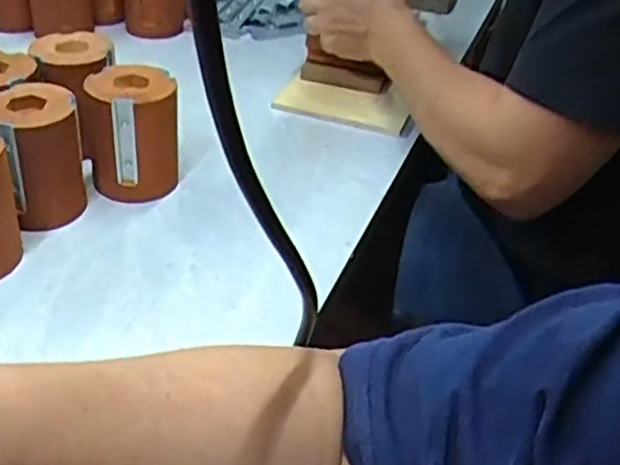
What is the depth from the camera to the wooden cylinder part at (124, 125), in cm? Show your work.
Edge pixels: (129, 64), (129, 203)
True size across the line of sight ≈ 12.2 cm
Size in pixels = 203 − 64 = 139 px
Focal length ≈ 710 px
Distance = focal length × true size / size in pixels = 710 × 12.2 / 139 = 62.3 cm
